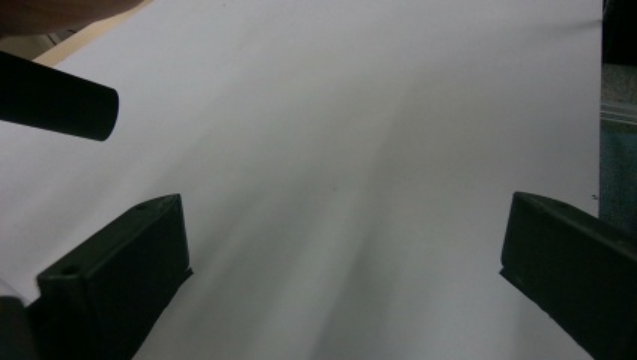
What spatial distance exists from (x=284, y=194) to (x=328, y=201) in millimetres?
30

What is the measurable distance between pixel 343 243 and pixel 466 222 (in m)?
0.074

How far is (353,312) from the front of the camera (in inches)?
6.63

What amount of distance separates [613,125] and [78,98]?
33.0 cm

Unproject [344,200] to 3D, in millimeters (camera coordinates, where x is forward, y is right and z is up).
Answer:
(212, 17, -13)

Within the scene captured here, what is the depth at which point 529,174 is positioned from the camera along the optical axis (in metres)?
0.209

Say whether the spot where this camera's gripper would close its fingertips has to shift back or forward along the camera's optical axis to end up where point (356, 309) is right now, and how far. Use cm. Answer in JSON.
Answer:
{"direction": "forward", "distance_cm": 5.6}

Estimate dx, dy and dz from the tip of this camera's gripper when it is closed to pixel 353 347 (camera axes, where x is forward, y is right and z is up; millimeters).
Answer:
(45, 8, -74)

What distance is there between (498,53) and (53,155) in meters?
0.395

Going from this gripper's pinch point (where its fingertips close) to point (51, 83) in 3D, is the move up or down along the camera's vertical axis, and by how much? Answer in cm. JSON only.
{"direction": "up", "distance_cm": 4.3}

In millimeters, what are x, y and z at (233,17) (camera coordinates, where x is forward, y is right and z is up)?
(386, -101, 194)

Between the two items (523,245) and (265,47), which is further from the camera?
(265,47)

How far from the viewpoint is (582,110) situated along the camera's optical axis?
0.784 ft

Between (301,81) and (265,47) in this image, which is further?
(265,47)

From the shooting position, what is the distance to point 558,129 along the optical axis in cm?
22.9

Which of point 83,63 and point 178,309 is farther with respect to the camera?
point 83,63

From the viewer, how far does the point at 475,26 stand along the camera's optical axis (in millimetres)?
324

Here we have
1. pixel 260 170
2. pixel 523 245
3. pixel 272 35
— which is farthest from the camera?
pixel 272 35

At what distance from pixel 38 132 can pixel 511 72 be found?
1.372 ft

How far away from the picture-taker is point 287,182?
226mm

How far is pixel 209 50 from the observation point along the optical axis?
34.6cm

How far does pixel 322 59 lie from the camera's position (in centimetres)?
31.4

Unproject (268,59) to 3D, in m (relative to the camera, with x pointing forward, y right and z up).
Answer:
(0.324, -0.050, 0.121)

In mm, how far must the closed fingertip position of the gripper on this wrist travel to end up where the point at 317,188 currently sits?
107

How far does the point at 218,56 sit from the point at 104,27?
210 mm

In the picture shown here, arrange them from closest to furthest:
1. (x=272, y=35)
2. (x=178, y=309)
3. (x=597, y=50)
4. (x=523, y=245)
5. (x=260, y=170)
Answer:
1. (x=523, y=245)
2. (x=178, y=309)
3. (x=260, y=170)
4. (x=597, y=50)
5. (x=272, y=35)

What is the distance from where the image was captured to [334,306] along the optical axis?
0.563 feet
